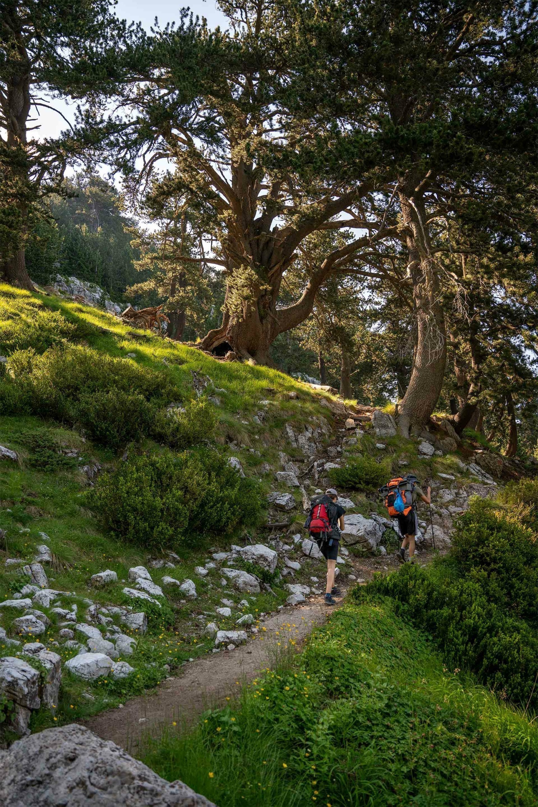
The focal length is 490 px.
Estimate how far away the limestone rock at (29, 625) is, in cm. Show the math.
Endpoints: (13, 625), (45, 625)
True size ≈ 30.9 cm
Size in the image = 45 - 13 = 32 px
Depth = focal length × true size / size in the image = 490 × 30.9 / 32 = 473.2 cm
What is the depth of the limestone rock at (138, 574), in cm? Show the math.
Endpoints: (128, 577), (151, 577)
True size ≈ 32.6 cm
Size in the image = 151 - 128 = 23 px
Depth = focal length × true size / size in the image = 490 × 32.6 / 23 = 694.5 cm
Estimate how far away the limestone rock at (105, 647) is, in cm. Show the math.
Endpoints: (87, 642), (118, 652)
True size ≈ 34.6 cm
Size in the image = √((118 - 87)² + (652 - 642)²) = 33 px
Depth = focal length × true size / size in the image = 490 × 34.6 / 33 = 513.8 cm
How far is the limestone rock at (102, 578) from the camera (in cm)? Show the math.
Endpoints: (91, 582), (116, 573)
True size ≈ 35.3 cm
Size in the image = √((116 - 91)² + (582 - 573)²) = 27 px
Depth = focal length × true size / size in the image = 490 × 35.3 / 27 = 640.6 cm
